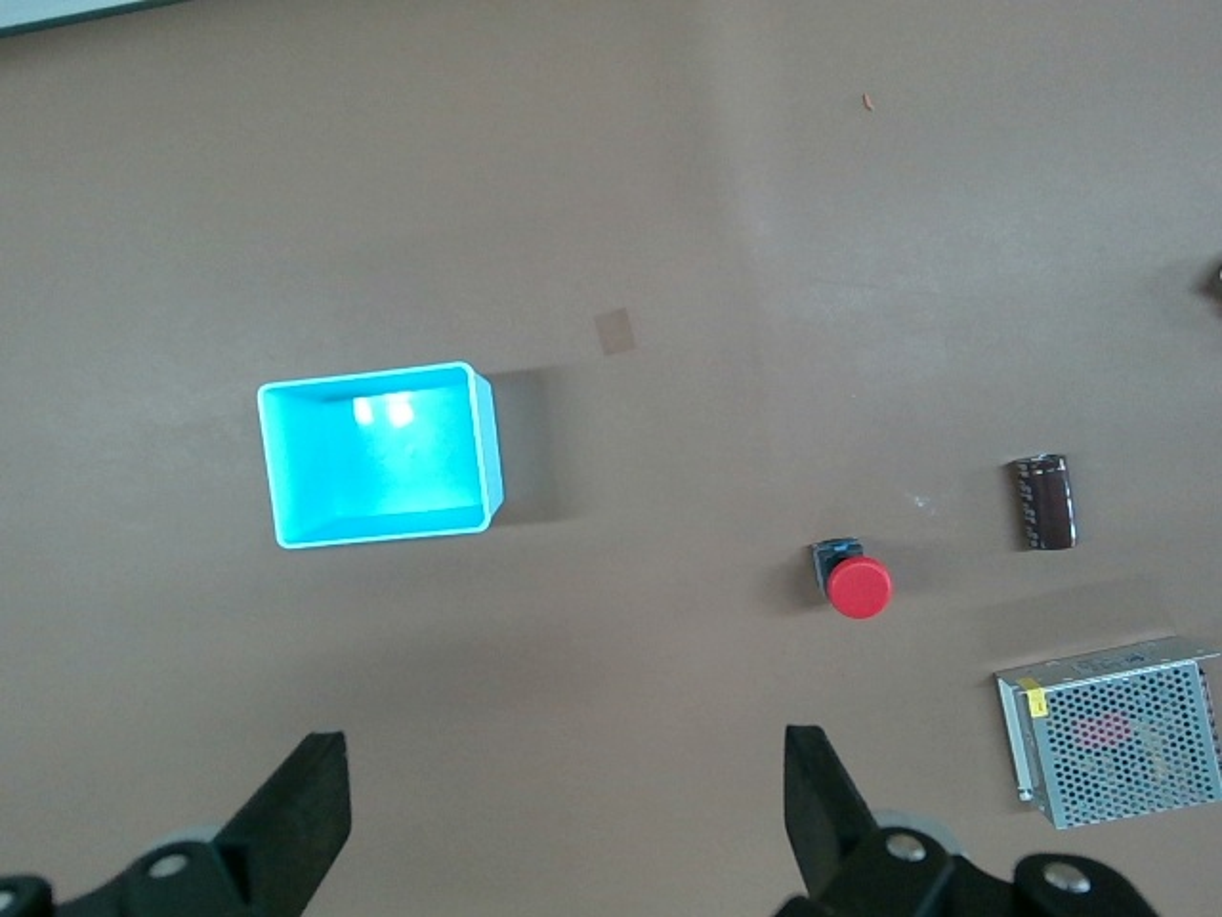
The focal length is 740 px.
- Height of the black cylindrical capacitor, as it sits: 3 centimetres
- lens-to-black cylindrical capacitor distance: 49 centimetres
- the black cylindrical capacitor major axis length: 6 centimetres
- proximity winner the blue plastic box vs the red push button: the red push button
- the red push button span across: 4 centimetres
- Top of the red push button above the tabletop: 7 centimetres
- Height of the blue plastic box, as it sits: 6 centimetres
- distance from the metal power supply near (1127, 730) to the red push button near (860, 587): 21 centimetres
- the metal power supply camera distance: 48 centimetres
